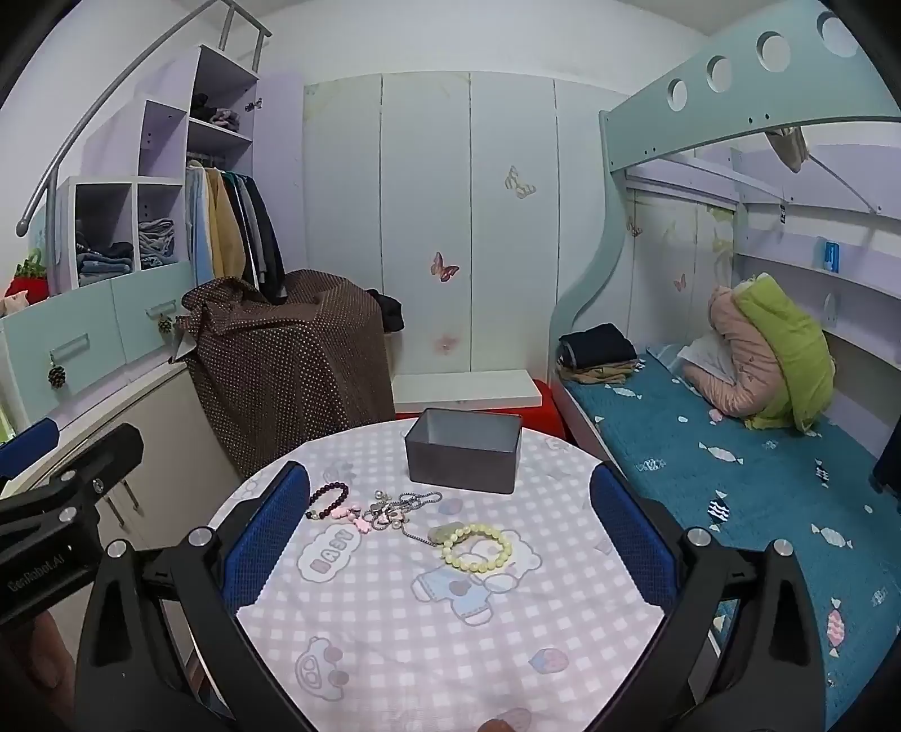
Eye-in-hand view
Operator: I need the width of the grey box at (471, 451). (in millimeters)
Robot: 142 millimeters
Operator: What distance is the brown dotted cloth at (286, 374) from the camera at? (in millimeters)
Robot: 839 millimeters
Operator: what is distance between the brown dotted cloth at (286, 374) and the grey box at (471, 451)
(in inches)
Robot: 25 inches
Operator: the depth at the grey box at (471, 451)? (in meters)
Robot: 0.42 meters
